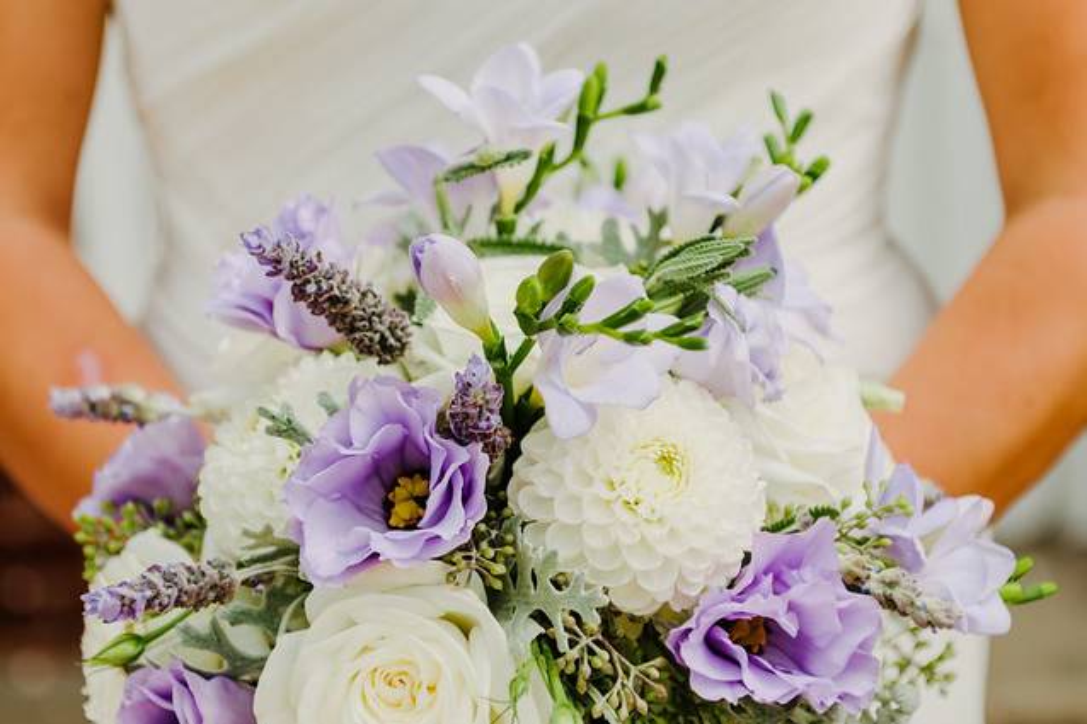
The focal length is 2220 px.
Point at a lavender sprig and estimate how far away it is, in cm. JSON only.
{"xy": [334, 295], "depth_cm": 69.2}
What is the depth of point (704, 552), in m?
0.713
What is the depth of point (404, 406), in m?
0.698
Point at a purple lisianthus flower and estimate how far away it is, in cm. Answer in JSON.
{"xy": [784, 629], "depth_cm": 72.2}
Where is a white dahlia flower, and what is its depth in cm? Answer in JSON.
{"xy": [646, 499], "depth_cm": 71.7}
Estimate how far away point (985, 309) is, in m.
1.017
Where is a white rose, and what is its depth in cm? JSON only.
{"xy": [810, 433], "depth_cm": 78.0}
